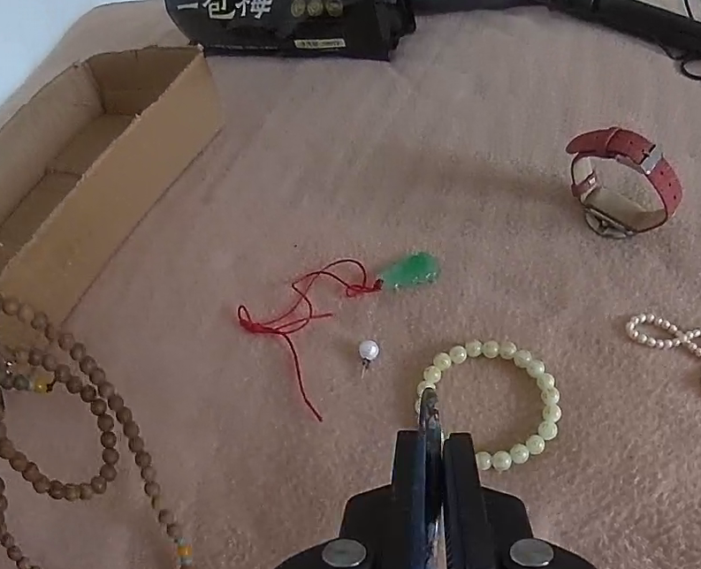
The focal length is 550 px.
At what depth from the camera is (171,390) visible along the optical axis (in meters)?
0.257

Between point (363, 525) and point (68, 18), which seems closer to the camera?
point (363, 525)

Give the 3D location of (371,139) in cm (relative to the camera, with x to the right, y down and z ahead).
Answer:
(1.3, -9.5, 34.9)

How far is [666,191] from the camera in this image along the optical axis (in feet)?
0.735

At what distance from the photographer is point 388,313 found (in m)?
0.260

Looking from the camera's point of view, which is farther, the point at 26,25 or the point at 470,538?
the point at 26,25

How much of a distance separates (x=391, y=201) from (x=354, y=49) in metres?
0.186

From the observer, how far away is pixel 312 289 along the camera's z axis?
0.912ft

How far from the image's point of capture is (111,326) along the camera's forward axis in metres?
0.293

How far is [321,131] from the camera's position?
0.367 metres

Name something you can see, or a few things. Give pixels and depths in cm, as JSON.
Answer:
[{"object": "jade pendant", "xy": [411, 269], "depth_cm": 26.9}]

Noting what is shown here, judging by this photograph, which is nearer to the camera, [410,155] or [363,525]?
[363,525]

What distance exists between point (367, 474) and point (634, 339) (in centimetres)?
13.3

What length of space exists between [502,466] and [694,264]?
14.7 cm

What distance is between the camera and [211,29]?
1.535 ft

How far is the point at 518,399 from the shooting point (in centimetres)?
21.9

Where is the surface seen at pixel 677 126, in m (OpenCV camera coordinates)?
(0.217, -0.110, 0.308)

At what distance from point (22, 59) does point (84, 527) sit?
2.152 ft
